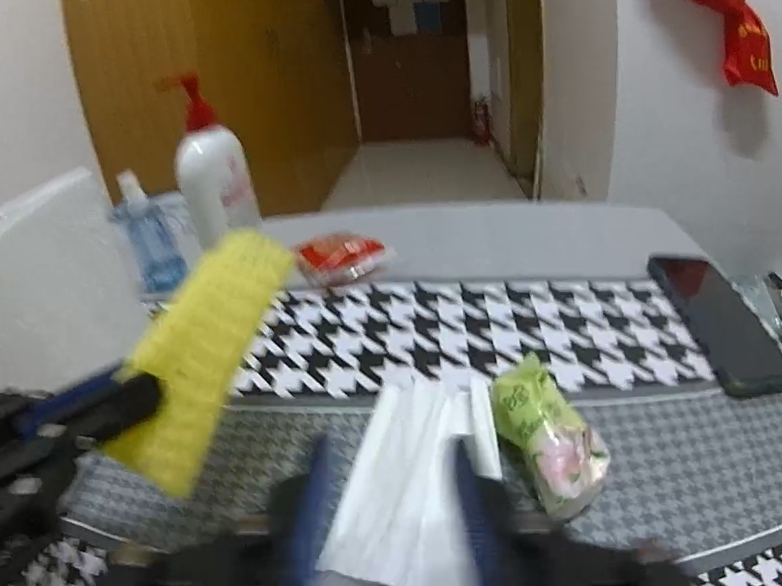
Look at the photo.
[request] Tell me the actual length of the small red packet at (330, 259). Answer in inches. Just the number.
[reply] 3
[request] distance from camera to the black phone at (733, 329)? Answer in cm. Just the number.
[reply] 23
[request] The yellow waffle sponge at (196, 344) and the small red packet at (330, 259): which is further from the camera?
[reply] small red packet
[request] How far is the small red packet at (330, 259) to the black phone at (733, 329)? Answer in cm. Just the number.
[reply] 33
